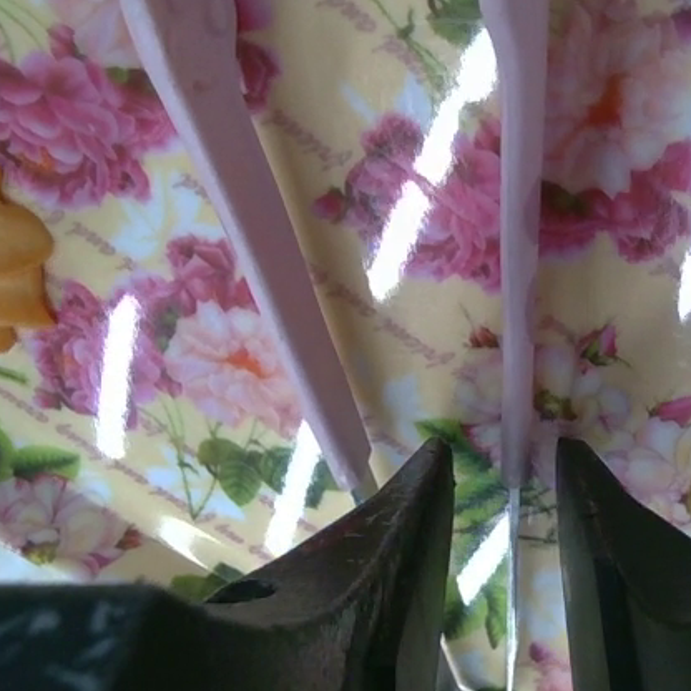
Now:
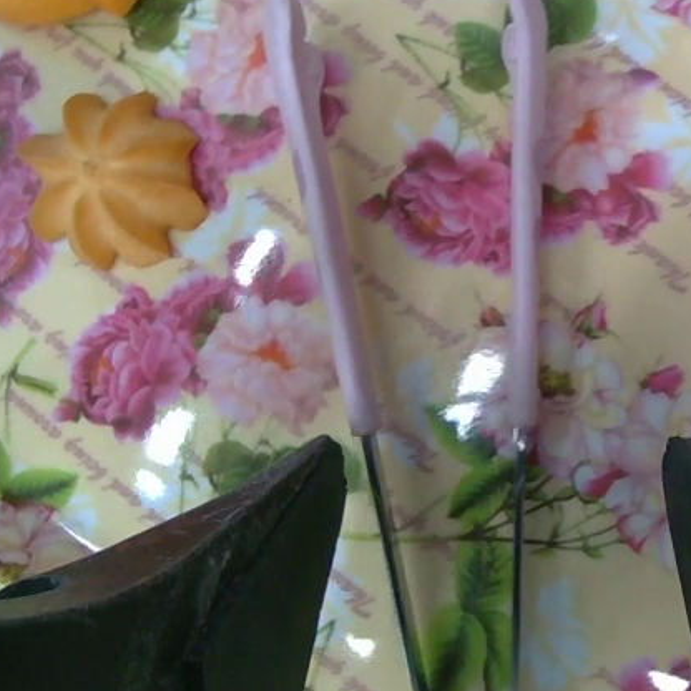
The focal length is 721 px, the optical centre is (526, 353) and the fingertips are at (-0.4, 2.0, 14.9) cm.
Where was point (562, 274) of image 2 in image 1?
[568, 295]
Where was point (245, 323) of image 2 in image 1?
[206, 329]
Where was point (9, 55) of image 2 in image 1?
out of view
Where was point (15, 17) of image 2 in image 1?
out of view
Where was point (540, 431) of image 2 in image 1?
[538, 449]
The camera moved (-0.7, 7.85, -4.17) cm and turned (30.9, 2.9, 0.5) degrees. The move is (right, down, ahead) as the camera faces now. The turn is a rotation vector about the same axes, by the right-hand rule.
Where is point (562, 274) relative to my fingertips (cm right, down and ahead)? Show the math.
In image 1: (568, 295)
Lens distortion: small
With the camera's turn undone = (568, 295) rotated by (-30.9, -2.9, -0.5) degrees = (534, 709)
Parallax in y = 709 − 274 = 435 px
Pixels from centre = 709 − 353 = 356 px
Depth = (focal length × move down − pixels from centre × move ahead) / parallax = (721 × 7.85 − 356 × (-4.17)) / 435 = (5659.85 − (-1484.52)) / 435 = 7144.37 / 435 = 16.4 cm
Right of the camera = (x − centre x) × depth / focal length = (562 − 526) × 16.4 / 721 = 0.8 cm
Down from the camera = (y − centre y) × depth / focal length = (274 − 353) × 16.4 / 721 = -1.8 cm
Offset = (right, down, depth) − fingertips = (0.8, -1.8, 16.4) − (-0.4, 2.0, 14.9) = (1.2, -3.8, 1.5) cm
Is that point where the fingertips would close? no
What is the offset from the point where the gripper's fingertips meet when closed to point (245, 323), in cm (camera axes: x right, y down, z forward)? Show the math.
In image 1: (206, 329)
Lens distortion: small
With the camera's turn undone = (206, 329) rotated by (-30.9, -2.9, -0.5) degrees = (111, 762)
Parallax in y = 762 − 323 = 439 px
Pixels from centre = 762 − 353 = 409 px
Depth = (focal length × move down − pixels from centre × move ahead) / parallax = (721 × 7.85 − 409 × (-4.17)) / 439 = (5659.85 − (-1705.53)) / 439 = 7365.38 / 439 = 16.8 cm
Right of the camera = (x − centre x) × depth / focal length = (245 − 526) × 16.8 / 721 = -6.5 cm
Down from the camera = (y − centre y) × depth / focal length = (323 − 353) × 16.8 / 721 = -0.7 cm
Offset = (right, down, depth) − fingertips = (-6.5, -0.7, 16.8) − (-0.4, 2.0, 14.9) = (-6.1, -2.7, 1.9) cm
Is that point where the fingertips would close? no
